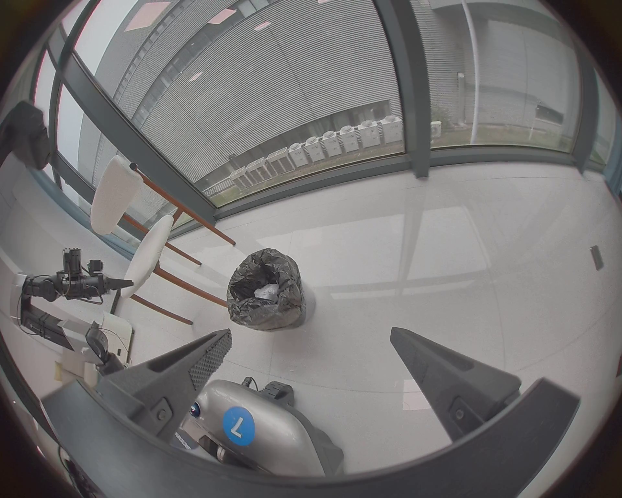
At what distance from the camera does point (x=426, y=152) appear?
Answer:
about 55.9 centimeters
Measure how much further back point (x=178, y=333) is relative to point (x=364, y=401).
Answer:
about 46.8 centimeters
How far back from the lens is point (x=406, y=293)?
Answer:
about 48.9 centimeters
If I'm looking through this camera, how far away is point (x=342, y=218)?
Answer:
about 74.5 centimeters
